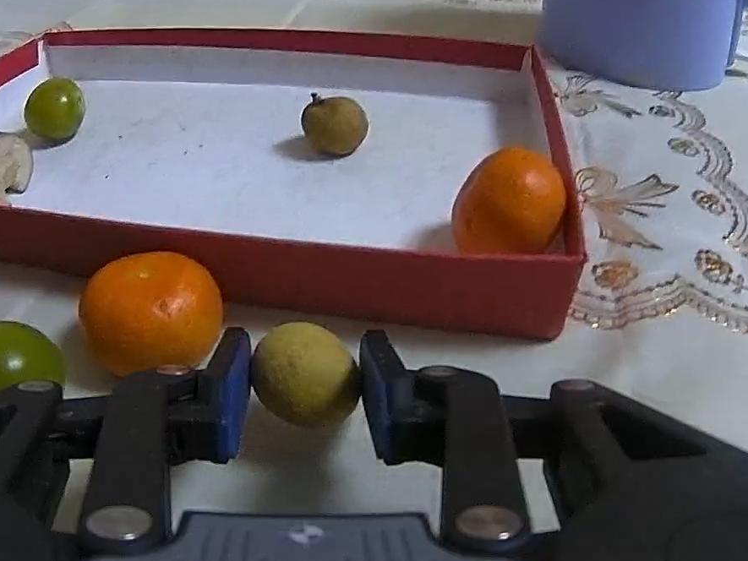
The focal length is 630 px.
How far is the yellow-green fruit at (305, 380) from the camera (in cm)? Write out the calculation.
Actual span ≈ 2.4 cm
Endpoints: (305, 322), (305, 427)
Span in the image = 427 − 322 = 105 px
Distance from the camera = focal length × actual span / span in the image = 630 × 2.4 / 105 = 14.4 cm
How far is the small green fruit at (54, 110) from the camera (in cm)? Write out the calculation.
Actual span ≈ 3.5 cm
Endpoints: (41, 137), (70, 79)
Span in the image = √((70 − 41)² + (137 − 79)²) = 65 px
Distance from the camera = focal length × actual span / span in the image = 630 × 3.5 / 65 = 33.9 cm
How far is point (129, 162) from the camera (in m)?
0.31
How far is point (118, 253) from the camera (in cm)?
21.3
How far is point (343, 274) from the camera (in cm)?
19.3
